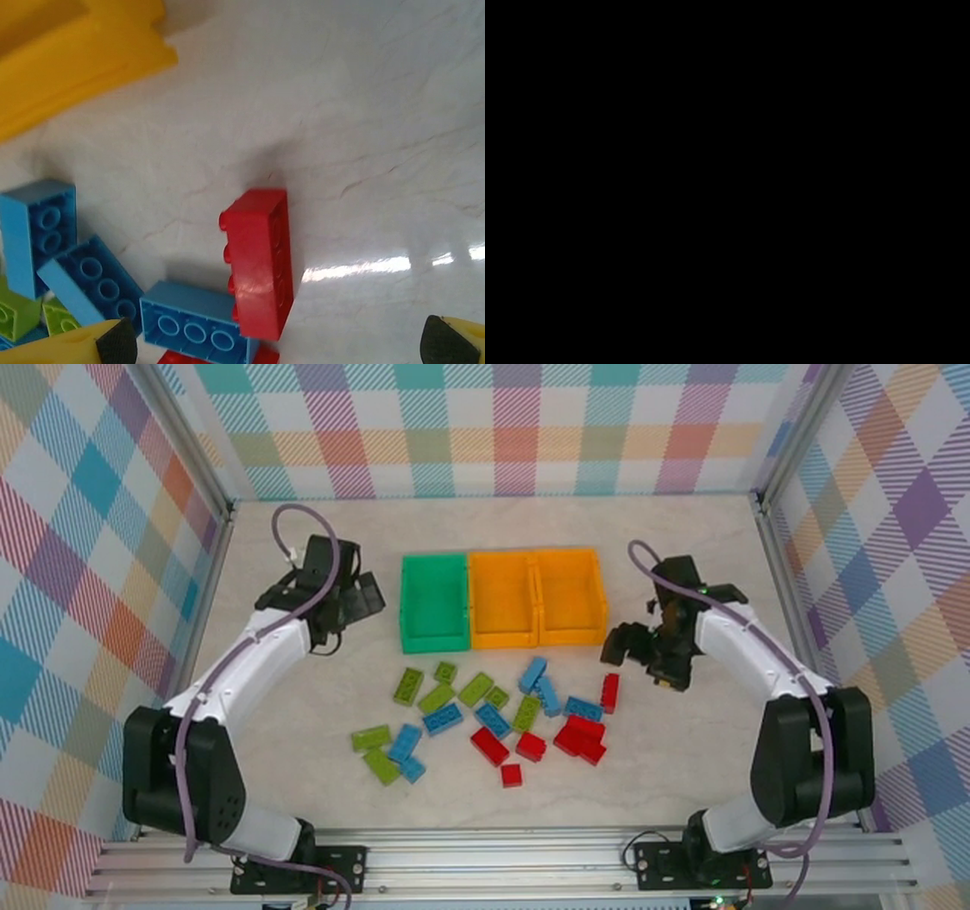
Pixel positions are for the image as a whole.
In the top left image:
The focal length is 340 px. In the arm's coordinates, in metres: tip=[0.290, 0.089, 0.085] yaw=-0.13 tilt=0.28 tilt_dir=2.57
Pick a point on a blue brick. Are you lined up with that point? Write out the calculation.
Blue brick: at (199, 326)
Where the gripper would land: (317, 228)
Offset right in the image ~ -0.058 m
Offset up in the image ~ -0.053 m
Image right, in the arm's axes = (cos(yaw), sin(yaw)) = (cos(-0.13), sin(-0.13)) = (0.992, -0.130)
Image up, in the arm's axes = (-sin(yaw), cos(yaw)) = (0.130, 0.992)
Move = offset right * image right + offset up * image up = -0.058 * (0.992, -0.130) + (-0.053) * (0.130, 0.992) = (-0.064, -0.045) m
Goal = tip + move = (0.290, 0.089) + (-0.064, -0.045) = (0.226, 0.044) m
Distance to move = sqrt((-0.064)**2 + (-0.045)**2) = 0.078 m
Lined up (within 0.02 m)? 0.078 >= 0.02, so no
